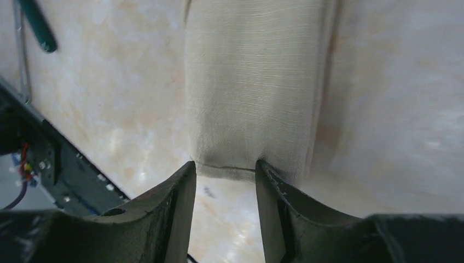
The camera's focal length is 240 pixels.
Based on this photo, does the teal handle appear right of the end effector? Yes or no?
no

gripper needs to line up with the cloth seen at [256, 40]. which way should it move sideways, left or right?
right

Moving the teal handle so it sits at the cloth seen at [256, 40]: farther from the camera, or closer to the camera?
closer

